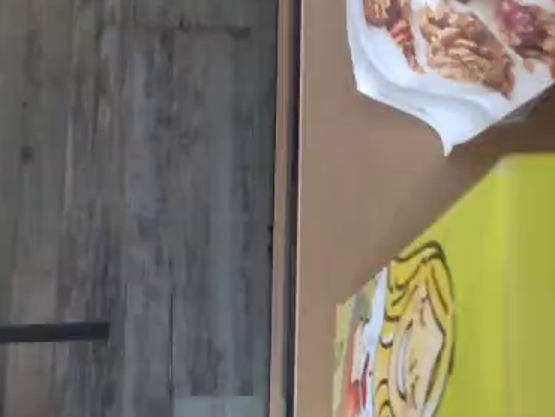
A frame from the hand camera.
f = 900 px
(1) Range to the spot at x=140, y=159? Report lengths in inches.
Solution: 40.9
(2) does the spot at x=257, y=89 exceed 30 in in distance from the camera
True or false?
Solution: true
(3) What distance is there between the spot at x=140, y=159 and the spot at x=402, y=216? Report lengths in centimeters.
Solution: 79.0
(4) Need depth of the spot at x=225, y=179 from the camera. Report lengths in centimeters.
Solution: 103.5
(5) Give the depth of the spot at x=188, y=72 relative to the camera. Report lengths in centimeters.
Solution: 106.7
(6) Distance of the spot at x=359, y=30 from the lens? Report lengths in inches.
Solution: 10.6
